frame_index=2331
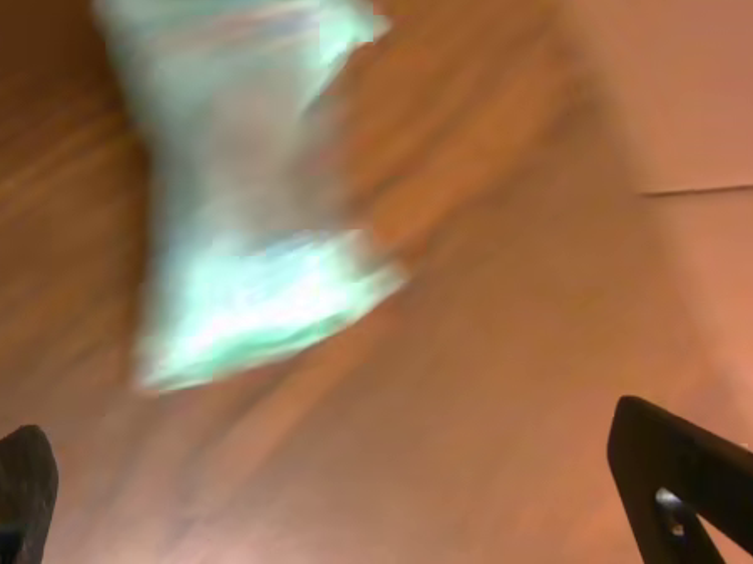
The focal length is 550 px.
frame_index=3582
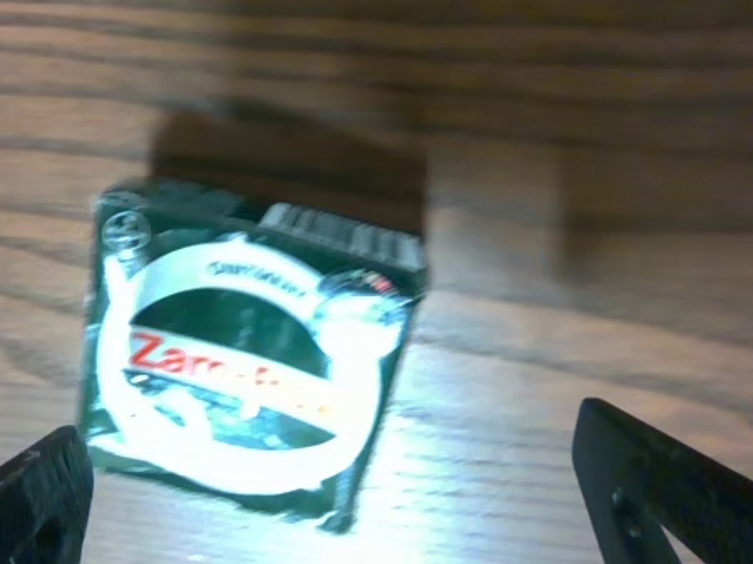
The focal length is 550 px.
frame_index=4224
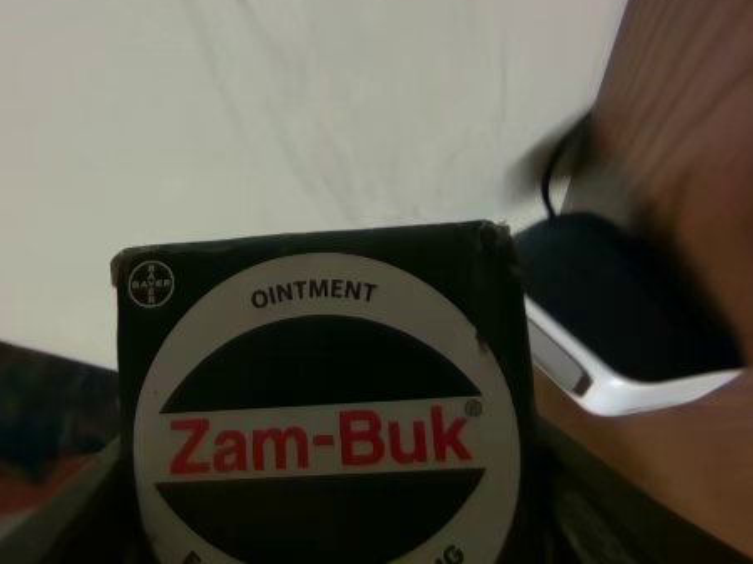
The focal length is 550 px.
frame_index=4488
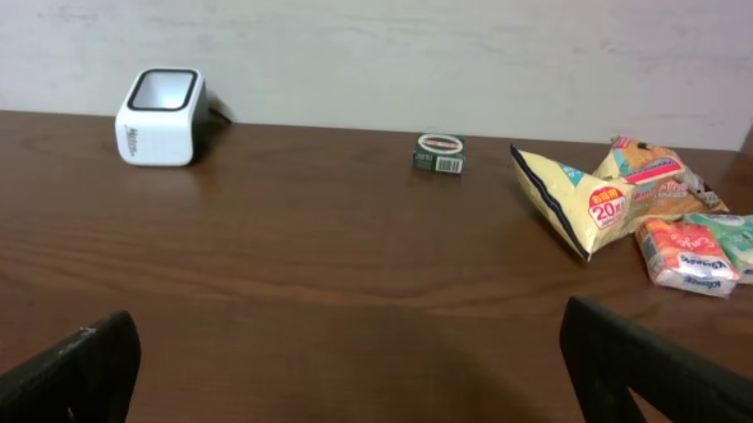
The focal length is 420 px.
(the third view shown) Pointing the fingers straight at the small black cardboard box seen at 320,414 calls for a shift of 0.0in to the right and 0.8in up.
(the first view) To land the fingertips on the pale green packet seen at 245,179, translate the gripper 1.0in to the left, 0.7in up and 4.3in forward.
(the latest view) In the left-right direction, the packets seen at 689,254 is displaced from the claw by 12.1in to the right.
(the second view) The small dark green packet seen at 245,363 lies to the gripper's left.
